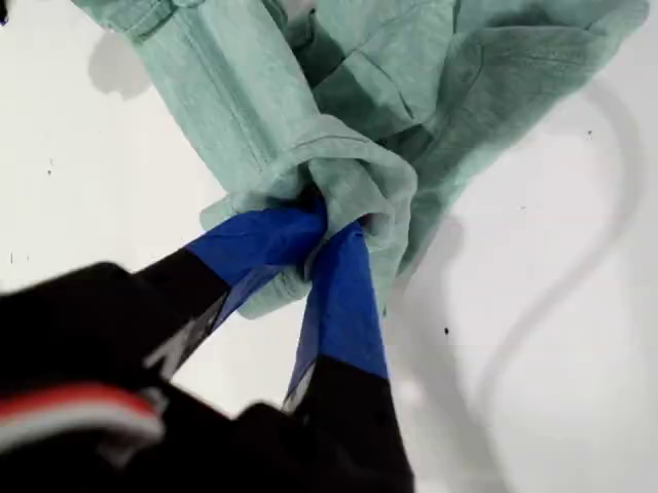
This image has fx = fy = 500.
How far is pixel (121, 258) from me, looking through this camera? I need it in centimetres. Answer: ~36.1cm.
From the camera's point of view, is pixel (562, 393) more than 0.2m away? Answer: Yes.
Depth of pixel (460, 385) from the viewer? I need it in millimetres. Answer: ~276mm.
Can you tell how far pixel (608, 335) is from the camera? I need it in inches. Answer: ~9.7in.
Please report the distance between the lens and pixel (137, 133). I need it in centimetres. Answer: ~33.8cm.
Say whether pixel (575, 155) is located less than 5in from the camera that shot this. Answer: No.
